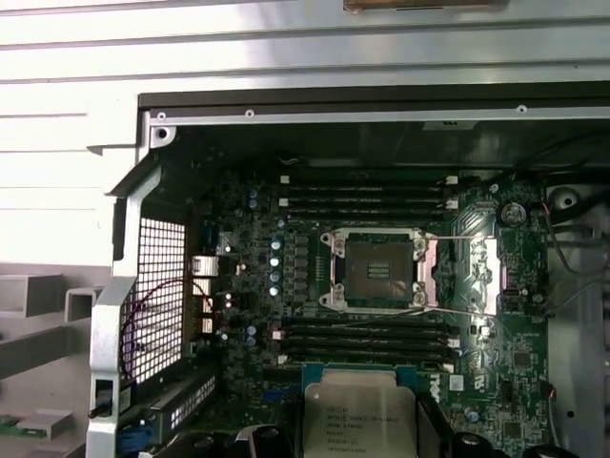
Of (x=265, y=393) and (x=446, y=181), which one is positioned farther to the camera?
(x=265, y=393)

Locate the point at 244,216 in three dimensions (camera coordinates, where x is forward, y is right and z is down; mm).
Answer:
(349, -56, -16)

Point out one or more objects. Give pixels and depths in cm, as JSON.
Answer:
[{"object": "cpu", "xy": [357, 415], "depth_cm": 13.4}]

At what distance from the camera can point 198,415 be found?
292 mm

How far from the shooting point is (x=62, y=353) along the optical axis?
37.0cm

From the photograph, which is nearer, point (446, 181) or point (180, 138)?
point (180, 138)

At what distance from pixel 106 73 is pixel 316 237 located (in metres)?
0.29

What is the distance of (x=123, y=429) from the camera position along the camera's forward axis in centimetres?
22.1

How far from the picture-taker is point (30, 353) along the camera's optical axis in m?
0.33

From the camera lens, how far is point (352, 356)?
33.0 cm

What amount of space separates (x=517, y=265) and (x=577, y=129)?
0.487 feet

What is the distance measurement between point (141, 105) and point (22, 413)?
36.6 cm

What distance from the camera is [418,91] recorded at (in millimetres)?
189

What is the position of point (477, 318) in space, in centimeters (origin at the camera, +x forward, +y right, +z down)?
(32.1, 14.8, 7.2)

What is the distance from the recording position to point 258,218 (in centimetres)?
34.5

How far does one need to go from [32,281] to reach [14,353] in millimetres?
68

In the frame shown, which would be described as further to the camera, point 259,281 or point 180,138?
point 259,281

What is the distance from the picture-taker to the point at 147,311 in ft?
0.84
